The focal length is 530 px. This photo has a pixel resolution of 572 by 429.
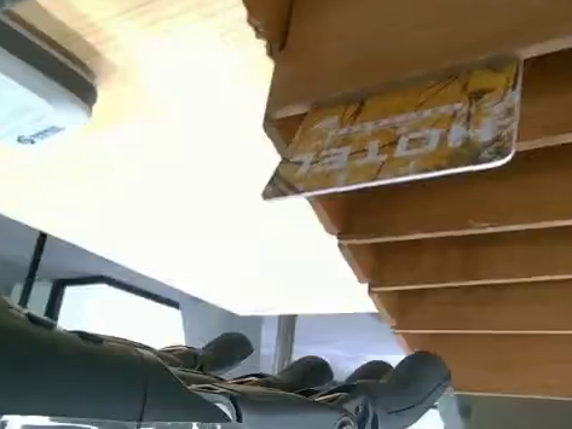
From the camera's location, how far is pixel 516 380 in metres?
0.187

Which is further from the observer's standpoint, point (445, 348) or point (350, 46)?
point (445, 348)

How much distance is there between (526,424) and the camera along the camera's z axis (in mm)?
268

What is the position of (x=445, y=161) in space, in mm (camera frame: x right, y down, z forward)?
(29, -10, 94)

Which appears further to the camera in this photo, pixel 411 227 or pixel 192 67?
pixel 192 67

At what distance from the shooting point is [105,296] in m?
3.589

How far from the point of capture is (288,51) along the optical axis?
15.0 cm

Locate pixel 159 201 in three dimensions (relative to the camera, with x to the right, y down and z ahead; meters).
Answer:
(-0.098, -0.010, 0.413)

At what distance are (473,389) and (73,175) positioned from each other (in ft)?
1.012

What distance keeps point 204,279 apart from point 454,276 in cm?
46.7

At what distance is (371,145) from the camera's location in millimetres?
111

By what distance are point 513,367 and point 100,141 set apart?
266 mm

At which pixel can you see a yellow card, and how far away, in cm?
(402,131), 11.0 cm

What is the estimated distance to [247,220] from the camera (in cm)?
43.2

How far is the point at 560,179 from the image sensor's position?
0.454ft

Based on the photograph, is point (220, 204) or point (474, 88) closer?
point (474, 88)

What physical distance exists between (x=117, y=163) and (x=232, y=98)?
0.120m

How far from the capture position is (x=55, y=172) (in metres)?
0.381
